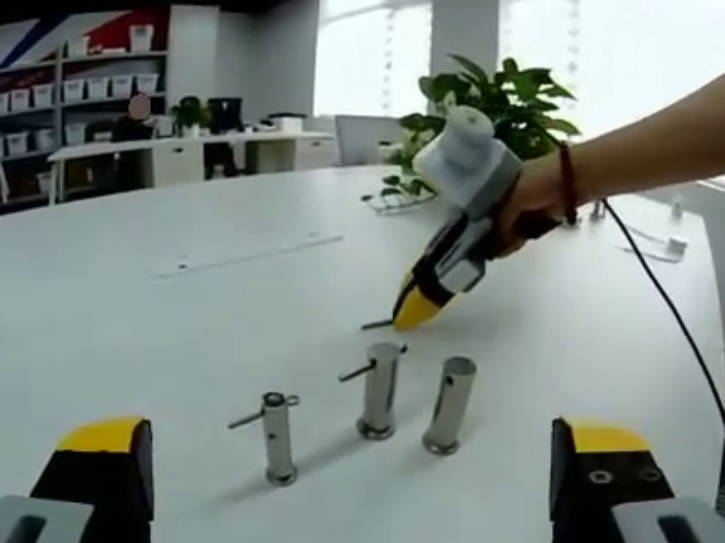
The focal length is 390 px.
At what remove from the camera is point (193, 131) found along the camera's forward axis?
10.143ft

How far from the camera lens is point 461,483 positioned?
20.5cm

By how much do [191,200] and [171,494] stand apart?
29.31 inches

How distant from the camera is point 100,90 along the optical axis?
3.78m

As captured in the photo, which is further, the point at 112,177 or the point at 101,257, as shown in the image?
the point at 112,177

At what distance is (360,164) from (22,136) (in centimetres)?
468.7

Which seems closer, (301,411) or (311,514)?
(311,514)

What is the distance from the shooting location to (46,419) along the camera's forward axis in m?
0.20

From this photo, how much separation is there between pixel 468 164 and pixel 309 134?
333.1 centimetres

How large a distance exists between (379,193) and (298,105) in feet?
14.32

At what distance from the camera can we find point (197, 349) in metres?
0.31

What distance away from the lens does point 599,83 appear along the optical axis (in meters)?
1.94

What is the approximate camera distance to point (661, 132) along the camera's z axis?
219 mm

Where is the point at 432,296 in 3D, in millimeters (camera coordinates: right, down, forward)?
(61, 22, 336)

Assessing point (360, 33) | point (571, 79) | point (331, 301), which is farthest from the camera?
point (360, 33)

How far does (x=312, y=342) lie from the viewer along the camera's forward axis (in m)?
0.34

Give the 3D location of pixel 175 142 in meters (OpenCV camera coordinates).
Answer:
(-1.407, -0.970, 2.577)

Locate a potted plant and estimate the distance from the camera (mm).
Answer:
(500, 101), 778 mm
